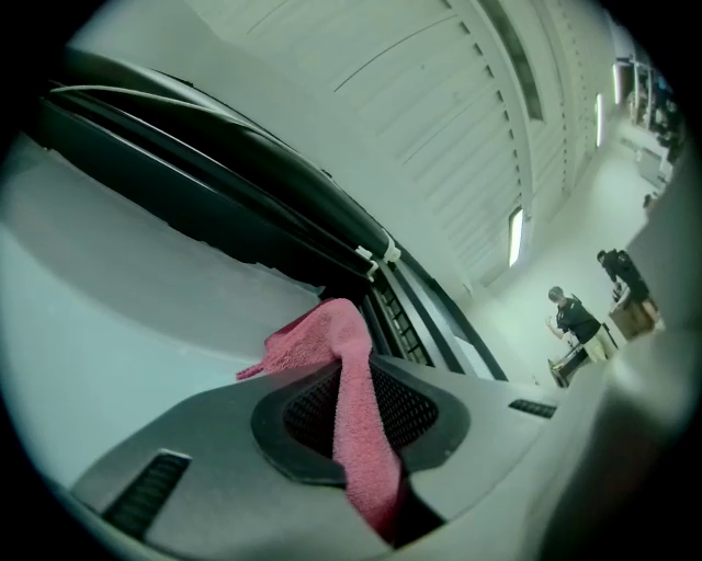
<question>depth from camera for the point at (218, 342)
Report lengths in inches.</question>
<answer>About 3.7 in from the camera.</answer>
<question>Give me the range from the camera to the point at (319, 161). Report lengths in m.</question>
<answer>That's 0.859 m.</answer>
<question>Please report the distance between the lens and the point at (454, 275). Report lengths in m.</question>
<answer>Maybe 2.135 m.</answer>
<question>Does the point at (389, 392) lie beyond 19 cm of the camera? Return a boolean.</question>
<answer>False</answer>
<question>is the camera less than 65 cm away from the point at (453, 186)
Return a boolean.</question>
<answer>False</answer>
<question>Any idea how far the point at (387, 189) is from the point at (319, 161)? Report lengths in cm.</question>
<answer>Straight line: 53.9 cm.</answer>
